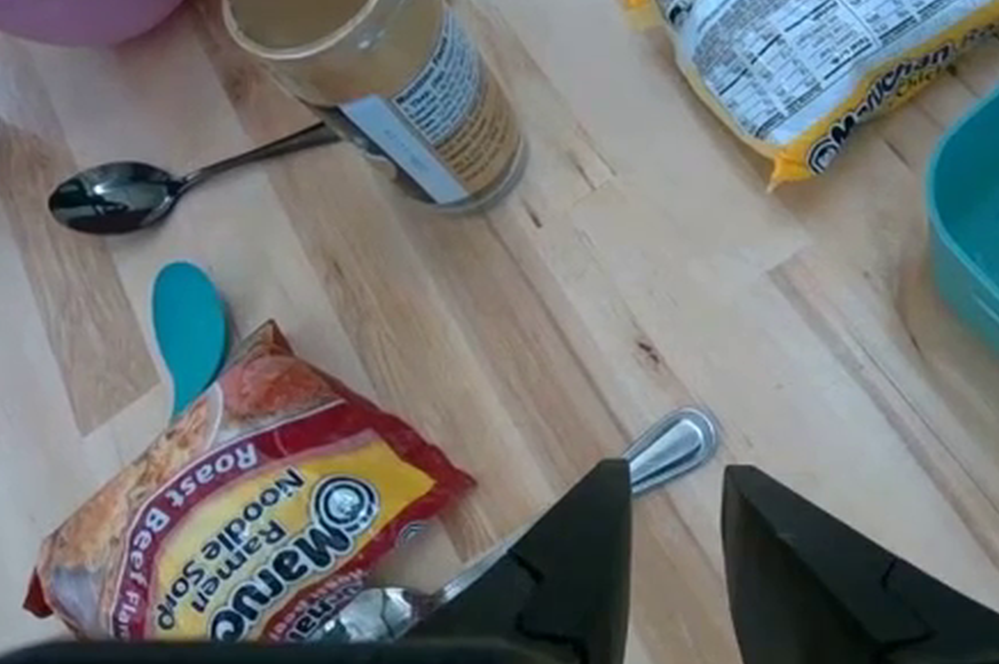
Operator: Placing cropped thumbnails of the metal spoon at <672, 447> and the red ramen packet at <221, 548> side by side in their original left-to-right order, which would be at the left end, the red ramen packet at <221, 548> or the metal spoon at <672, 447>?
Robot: the red ramen packet
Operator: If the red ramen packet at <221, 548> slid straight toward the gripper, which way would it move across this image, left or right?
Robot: right
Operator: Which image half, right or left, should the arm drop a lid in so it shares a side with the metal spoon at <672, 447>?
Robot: right
